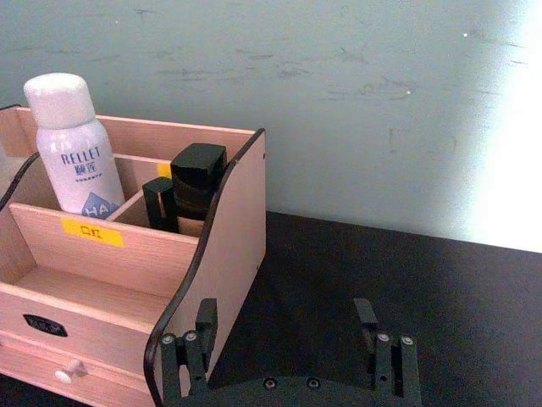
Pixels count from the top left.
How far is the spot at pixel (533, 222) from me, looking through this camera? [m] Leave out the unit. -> 0.355
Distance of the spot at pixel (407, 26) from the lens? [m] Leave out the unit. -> 0.296
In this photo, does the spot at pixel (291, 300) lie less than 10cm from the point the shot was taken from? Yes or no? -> No
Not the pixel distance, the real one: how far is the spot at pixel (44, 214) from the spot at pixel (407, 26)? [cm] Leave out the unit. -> 33.5
